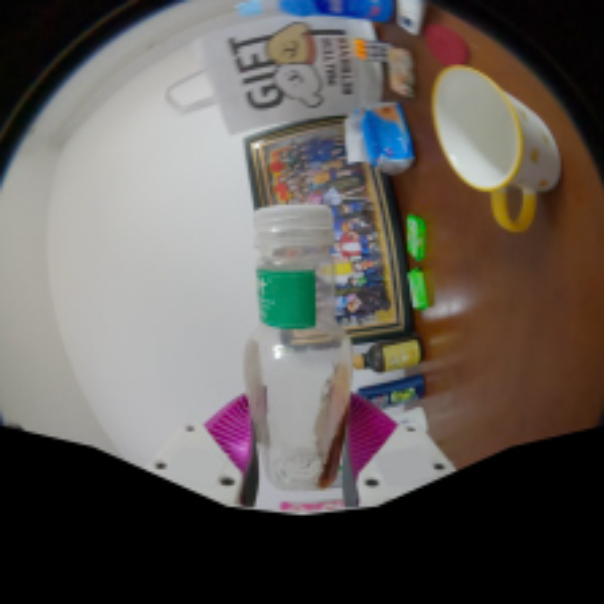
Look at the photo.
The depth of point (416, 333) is twenty-one inches.
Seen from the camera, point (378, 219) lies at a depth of twenty inches.
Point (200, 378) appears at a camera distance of twenty-eight inches.
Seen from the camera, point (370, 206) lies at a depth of twenty inches.
